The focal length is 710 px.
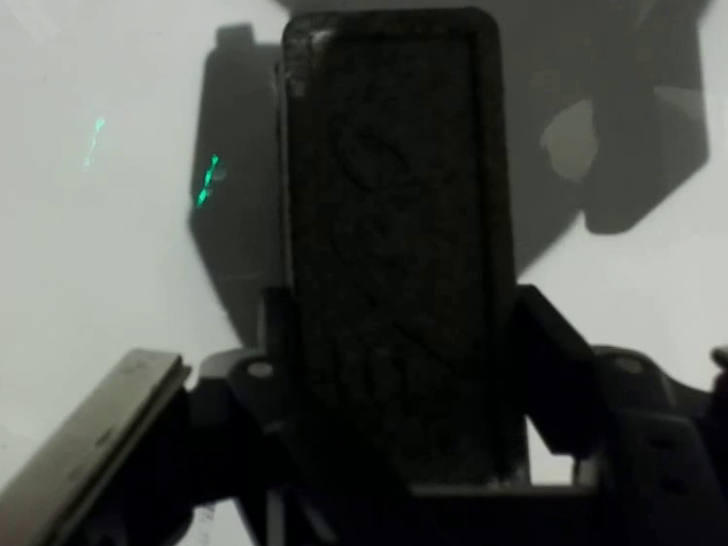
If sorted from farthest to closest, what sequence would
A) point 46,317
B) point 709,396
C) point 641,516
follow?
point 46,317 > point 709,396 > point 641,516

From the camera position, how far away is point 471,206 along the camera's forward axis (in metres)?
0.155

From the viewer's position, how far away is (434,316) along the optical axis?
0.151 metres

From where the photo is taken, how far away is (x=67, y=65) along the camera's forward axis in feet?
0.636

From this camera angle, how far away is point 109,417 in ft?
0.341

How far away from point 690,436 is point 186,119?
14.8 cm

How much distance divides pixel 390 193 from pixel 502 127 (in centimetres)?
2.9

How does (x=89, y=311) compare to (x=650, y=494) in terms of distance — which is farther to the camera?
(x=89, y=311)

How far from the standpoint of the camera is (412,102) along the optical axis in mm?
154

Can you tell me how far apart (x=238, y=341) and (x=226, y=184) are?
4.4 cm

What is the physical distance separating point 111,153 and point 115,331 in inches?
1.98

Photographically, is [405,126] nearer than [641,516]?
No

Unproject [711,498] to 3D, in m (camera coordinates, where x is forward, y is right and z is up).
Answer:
(0.092, 0.041, -0.027)

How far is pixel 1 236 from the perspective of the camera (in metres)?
0.183

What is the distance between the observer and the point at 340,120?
15.1 cm

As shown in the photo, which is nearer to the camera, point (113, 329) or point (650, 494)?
point (650, 494)

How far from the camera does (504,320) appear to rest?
0.154 meters

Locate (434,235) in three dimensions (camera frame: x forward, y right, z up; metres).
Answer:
(0.153, 0.015, 0.008)

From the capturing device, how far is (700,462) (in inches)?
3.90

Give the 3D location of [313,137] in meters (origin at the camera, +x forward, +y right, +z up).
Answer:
(0.150, -0.011, 0.029)

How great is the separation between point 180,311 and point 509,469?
0.302 feet

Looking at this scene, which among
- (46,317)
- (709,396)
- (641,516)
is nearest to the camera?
(641,516)
